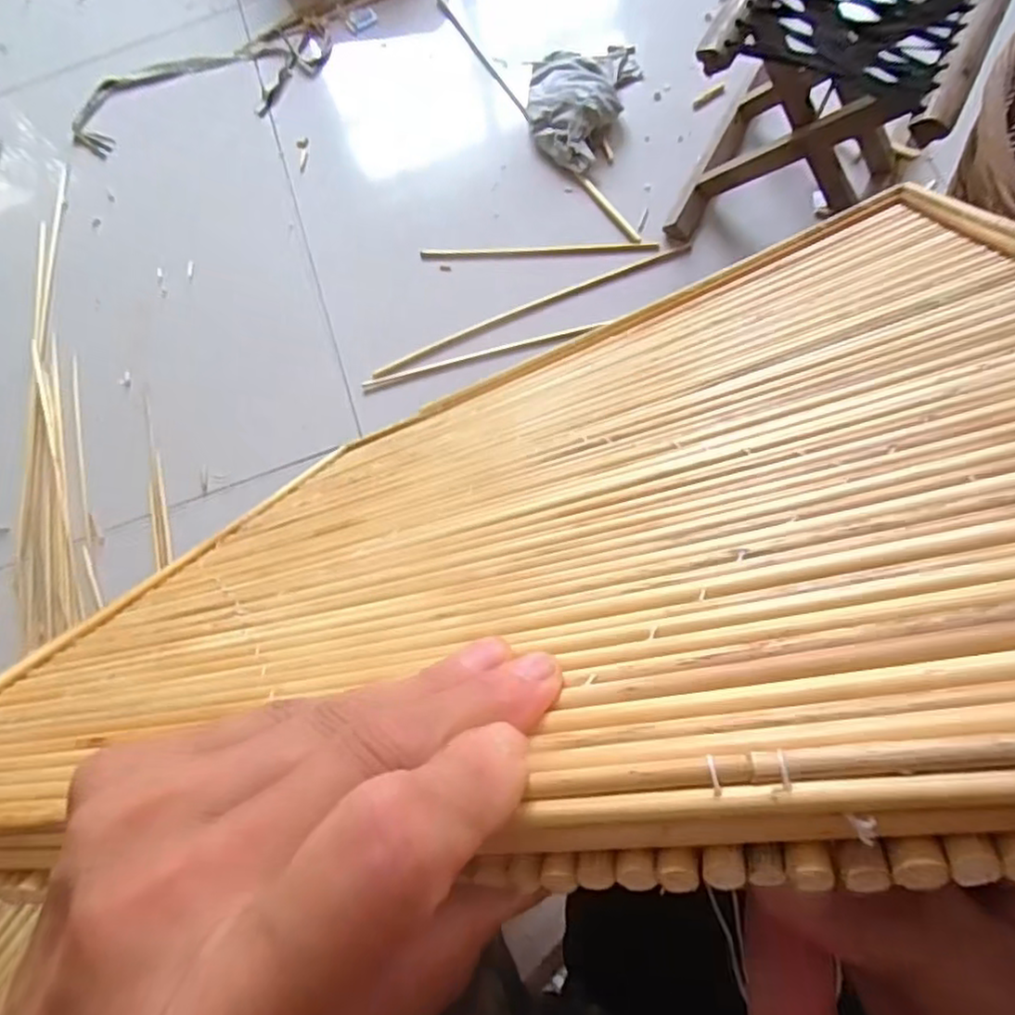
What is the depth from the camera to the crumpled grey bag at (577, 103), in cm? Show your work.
Edge pixels: (580, 53), (580, 175)
Physical span across the view: about 16.4 cm
Span in the image = 175 - 53 = 122 px
Focal length: about 670 px
Depth = focal length * physical span / span in the image = 670 * 16.4 / 122 = 90.1 cm
